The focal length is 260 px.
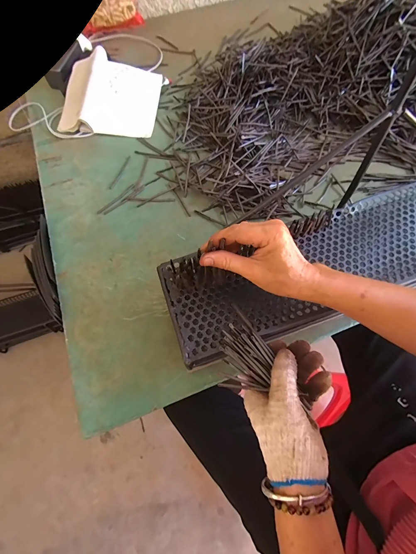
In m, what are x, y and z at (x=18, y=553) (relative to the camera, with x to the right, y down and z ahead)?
(-0.553, 0.809, 0.761)

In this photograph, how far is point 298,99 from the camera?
2.045 feet

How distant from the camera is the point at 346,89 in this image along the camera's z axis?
0.607 metres

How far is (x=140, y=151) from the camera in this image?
59.2cm

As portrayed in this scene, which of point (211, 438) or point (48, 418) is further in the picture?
point (48, 418)

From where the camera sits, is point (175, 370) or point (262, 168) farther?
point (262, 168)

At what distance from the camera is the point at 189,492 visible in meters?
0.806

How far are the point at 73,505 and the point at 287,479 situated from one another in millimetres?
910

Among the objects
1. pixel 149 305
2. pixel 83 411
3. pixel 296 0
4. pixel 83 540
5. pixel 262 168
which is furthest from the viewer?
pixel 296 0

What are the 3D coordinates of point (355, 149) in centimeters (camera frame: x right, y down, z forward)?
(32.5, -28.1, 57.5)

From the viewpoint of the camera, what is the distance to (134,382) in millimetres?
381

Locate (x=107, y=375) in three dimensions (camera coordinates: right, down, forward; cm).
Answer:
(-15.0, 14.7, 38.8)

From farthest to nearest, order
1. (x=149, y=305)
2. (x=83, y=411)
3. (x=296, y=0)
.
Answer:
(x=296, y=0) > (x=149, y=305) > (x=83, y=411)

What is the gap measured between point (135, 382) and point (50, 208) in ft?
1.294

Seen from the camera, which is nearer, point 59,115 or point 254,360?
point 254,360

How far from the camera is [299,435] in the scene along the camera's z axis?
0.240 m

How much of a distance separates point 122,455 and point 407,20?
1.390 metres

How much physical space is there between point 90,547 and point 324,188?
1.152 m

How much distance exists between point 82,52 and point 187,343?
2.831 ft

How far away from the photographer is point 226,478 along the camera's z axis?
0.426 meters

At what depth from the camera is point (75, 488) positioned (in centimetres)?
84.1

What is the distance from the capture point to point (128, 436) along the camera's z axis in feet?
2.850

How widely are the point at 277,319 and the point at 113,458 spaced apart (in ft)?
2.761
